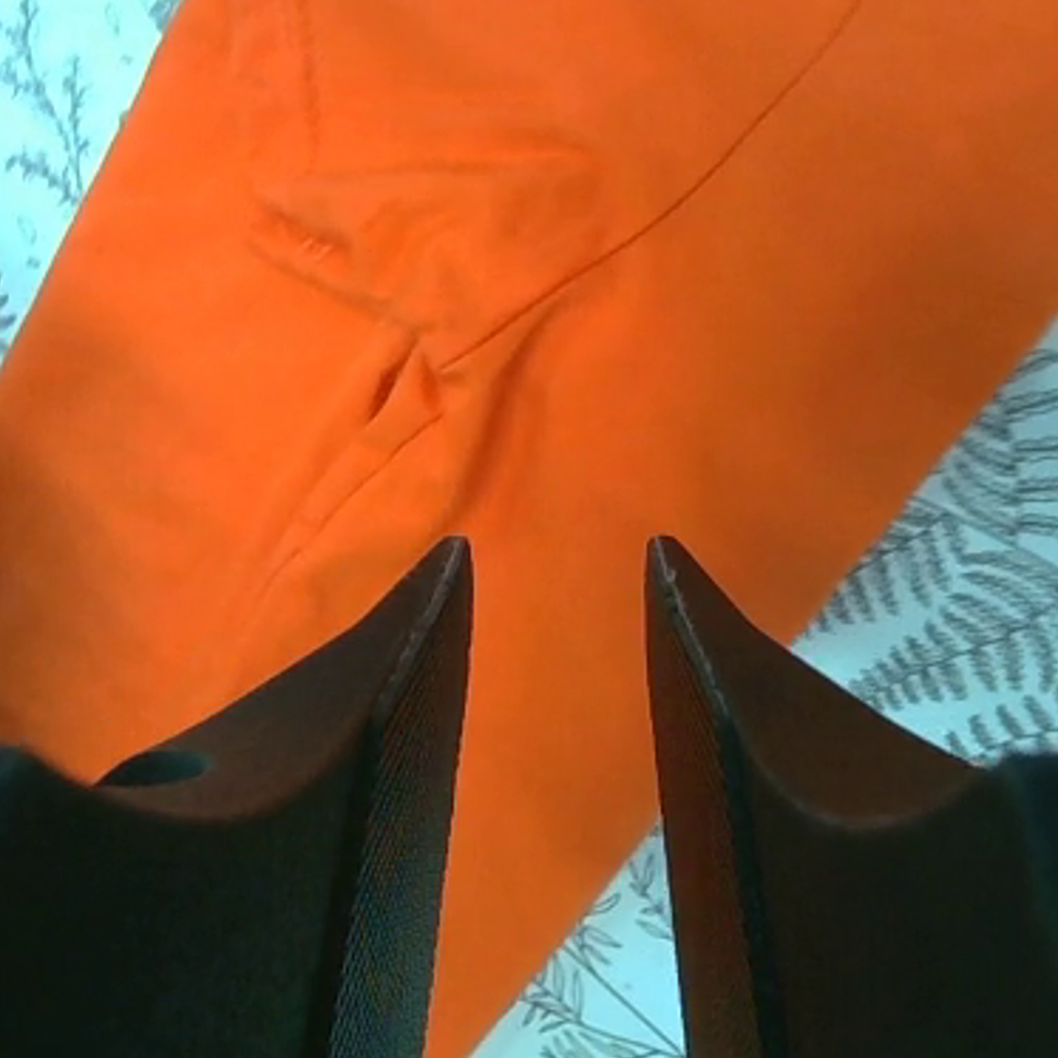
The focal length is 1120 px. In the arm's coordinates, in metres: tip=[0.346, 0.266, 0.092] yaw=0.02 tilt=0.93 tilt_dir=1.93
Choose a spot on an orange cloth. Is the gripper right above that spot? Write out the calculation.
Orange cloth: at (642, 114)
Where the gripper would land: (706, 515)
Error right in the image ≈ -0.013 m
Error up in the image ≈ 0.076 m
Image right, in the arm's axes = (cos(yaw), sin(yaw)) = (cos(0.02), sin(0.02)) = (1.000, 0.020)
Image up, in the arm's axes = (-sin(yaw), cos(yaw)) = (-0.020, 1.000)
Move = error right * image right + error up * image up = -0.013 * (1.000, 0.020) + 0.076 * (-0.020, 1.000) = (-0.015, 0.076) m
New position = tip + move = (0.346, 0.266) + (-0.015, 0.076) = (0.331, 0.342) m
Length of the move = sqrt((-0.015)^2 + 0.076^2) = 0.077 m
Lined up (within 0.02 m)? 0.077 >= 0.02, so no
